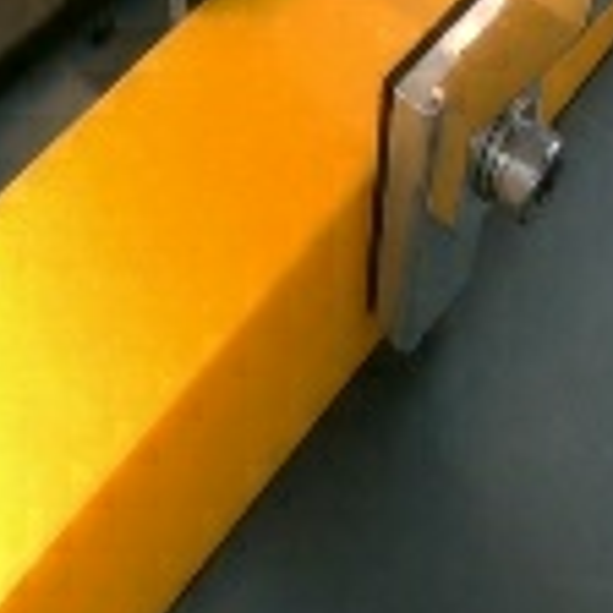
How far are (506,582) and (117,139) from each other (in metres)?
0.078

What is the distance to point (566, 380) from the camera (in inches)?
5.91

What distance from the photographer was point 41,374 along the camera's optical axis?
0.333 feet

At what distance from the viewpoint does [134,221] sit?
112 millimetres

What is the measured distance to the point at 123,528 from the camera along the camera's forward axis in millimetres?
103

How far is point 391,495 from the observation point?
0.460ft

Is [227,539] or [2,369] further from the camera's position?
[227,539]

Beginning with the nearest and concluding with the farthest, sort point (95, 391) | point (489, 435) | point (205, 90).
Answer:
point (95, 391)
point (205, 90)
point (489, 435)

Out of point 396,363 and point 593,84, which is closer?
point 396,363

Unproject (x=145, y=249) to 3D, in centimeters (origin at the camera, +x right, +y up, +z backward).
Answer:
(-2.1, 0.5, -11.0)

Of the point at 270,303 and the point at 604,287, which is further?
the point at 604,287

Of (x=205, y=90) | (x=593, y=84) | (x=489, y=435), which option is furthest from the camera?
(x=593, y=84)

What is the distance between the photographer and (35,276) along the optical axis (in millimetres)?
108

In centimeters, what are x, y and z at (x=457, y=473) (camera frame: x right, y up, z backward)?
(2.5, -2.1, -14.2)

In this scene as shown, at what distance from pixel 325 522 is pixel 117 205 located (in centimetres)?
5.2

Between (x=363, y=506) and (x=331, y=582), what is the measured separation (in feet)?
0.037

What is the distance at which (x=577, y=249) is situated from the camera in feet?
0.533

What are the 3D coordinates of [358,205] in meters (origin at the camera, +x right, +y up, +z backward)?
(0.007, 0.010, -0.117)

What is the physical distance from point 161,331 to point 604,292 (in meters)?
0.090

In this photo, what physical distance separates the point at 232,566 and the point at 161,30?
0.314 feet

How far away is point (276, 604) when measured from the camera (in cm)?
13.2

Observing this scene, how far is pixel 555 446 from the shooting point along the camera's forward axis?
14.4 cm

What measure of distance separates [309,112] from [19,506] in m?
0.056
